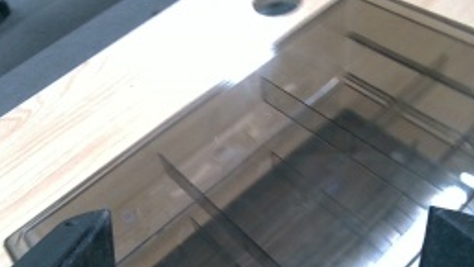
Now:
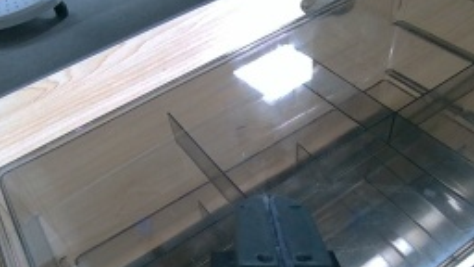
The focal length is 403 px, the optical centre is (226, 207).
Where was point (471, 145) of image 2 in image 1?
[424, 136]
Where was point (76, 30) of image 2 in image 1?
[23, 28]
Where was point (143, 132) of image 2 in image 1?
[139, 175]
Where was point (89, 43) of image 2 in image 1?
[39, 40]
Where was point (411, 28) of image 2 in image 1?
[362, 40]
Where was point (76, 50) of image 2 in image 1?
[27, 50]
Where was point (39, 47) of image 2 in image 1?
out of view
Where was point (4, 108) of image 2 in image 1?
out of view
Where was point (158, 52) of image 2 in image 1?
[125, 68]
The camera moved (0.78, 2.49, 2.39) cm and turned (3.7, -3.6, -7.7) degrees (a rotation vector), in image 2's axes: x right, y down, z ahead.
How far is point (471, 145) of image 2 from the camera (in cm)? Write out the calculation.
Match in image 1: (424, 136)
Lens distortion: small
Without the rotation = (424, 136) rotated by (-3.7, 3.6, 7.7) degrees = (461, 190)
Disparity in y = 190 - 145 = 45 px
Pixels from centre = 190 - 207 = -17 px
Depth = (focal length × move down - pixels from centre × move ahead) / disparity = (403 × 2.49 - (-17) × 2.39) / 45 = (1003.47 - (-40.63)) / 45 = 1044.1 / 45 = 23.2 cm
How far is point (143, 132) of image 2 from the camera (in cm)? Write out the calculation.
Match in image 1: (139, 175)
Lens distortion: small
Without the rotation = (139, 175) rotated by (-3.7, 3.6, 7.7) degrees = (169, 192)
Disparity in y = 192 - 132 = 60 px
Pixels from centre = 192 - 207 = -15 px
Depth = (focal length × move down - pixels from centre × move ahead) / disparity = (403 × 2.49 - (-15) × 2.39) / 60 = (1003.47 - (-35.85)) / 60 = 1039.32 / 60 = 17.3 cm
